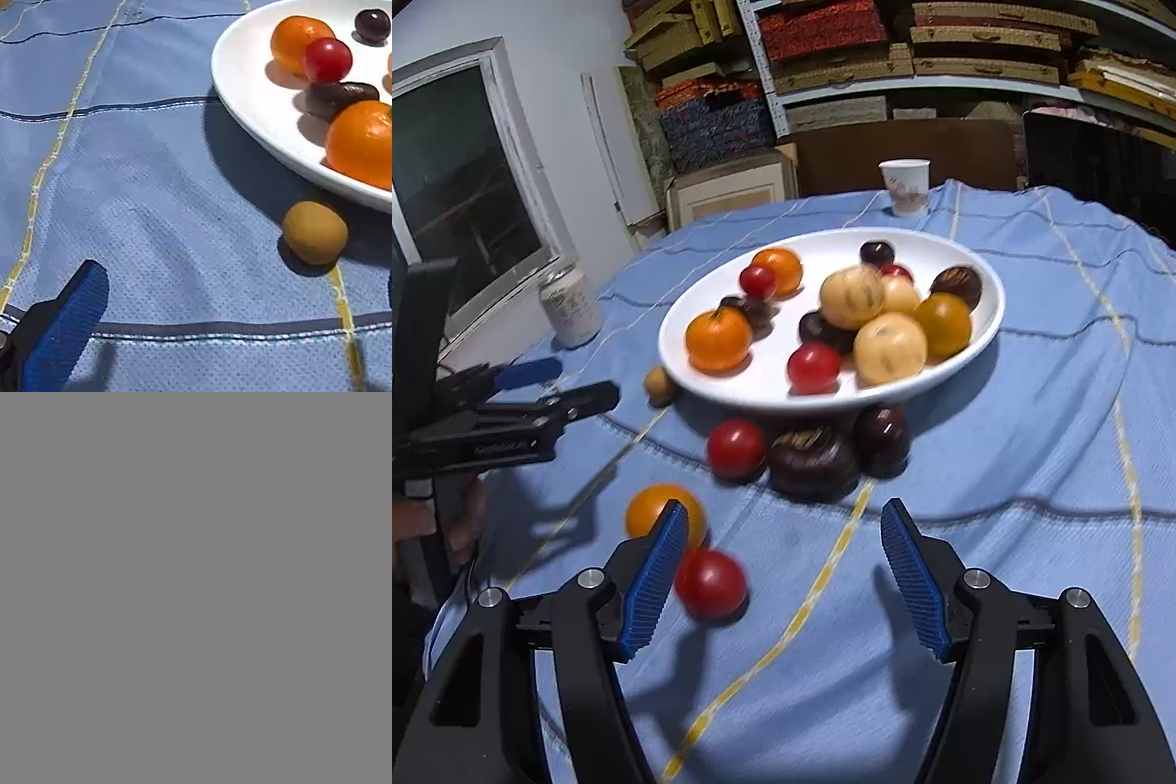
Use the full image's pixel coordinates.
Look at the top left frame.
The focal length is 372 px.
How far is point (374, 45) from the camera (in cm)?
29.7
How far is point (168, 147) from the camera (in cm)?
22.3
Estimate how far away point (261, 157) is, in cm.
21.4
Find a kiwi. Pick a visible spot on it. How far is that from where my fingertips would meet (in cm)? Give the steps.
Where the fingertips would meet: pixel (246, 261), depth ≈ 13.1 cm
Kiwi: pixel (315, 232), depth ≈ 15.1 cm
Forward = object depth - fingertip depth = 15.1 - 13.1 = 2.0 cm
Right of the fingertips ≈ 2.8 cm
Down from the fingertips ≈ -0.7 cm
Distance = √(forward² + right² + down²) = √(2.0² + 2.8² + (-0.7)²) = 3.5 cm
